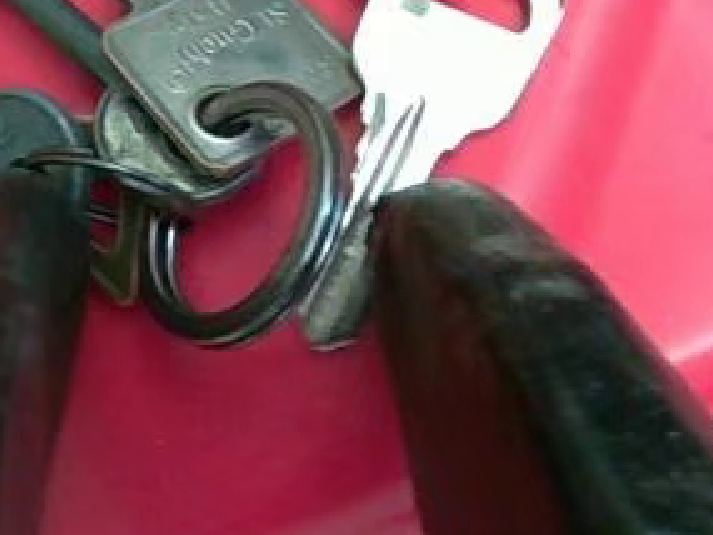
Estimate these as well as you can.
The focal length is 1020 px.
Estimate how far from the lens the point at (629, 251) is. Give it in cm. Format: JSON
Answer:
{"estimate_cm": 10.9}
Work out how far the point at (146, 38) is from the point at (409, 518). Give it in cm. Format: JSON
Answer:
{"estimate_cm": 5.7}
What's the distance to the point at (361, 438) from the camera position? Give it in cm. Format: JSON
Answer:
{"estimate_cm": 10.3}
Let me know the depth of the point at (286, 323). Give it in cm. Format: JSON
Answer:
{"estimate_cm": 10.6}
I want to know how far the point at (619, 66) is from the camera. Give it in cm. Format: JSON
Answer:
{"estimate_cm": 11.0}
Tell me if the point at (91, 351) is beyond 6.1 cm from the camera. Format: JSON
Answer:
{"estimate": true}
